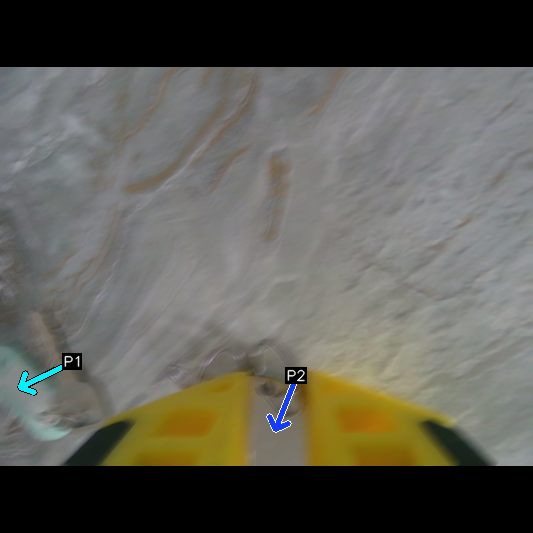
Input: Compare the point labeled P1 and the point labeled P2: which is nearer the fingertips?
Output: The point labeled P2 — that one's closer.
